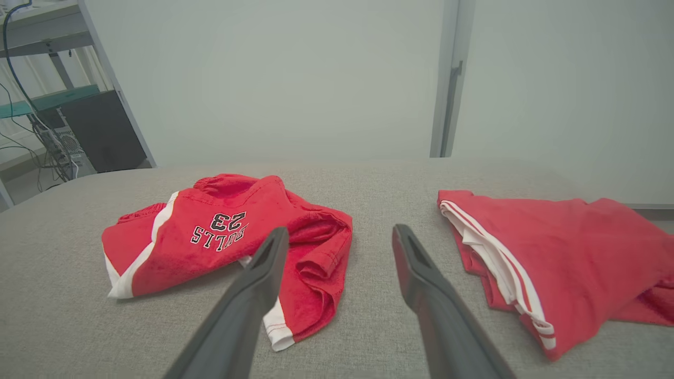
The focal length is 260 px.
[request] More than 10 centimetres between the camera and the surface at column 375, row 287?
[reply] Yes.
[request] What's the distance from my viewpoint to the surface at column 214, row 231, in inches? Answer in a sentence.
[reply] The depth of the surface at column 214, row 231 is 10.9 inches.
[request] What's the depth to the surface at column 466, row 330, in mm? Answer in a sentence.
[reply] In this image, the depth of the surface at column 466, row 330 is roughly 64 millimetres.
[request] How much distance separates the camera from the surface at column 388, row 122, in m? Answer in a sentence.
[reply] The distance between the lens and the surface at column 388, row 122 is 0.761 metres.
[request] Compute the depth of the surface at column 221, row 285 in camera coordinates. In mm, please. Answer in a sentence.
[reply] Seen from the camera, the surface at column 221, row 285 lies at a depth of 255 millimetres.
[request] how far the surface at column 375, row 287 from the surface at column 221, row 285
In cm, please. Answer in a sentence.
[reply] A straight line from the surface at column 375, row 287 to the surface at column 221, row 285 would be 14.9 centimetres long.
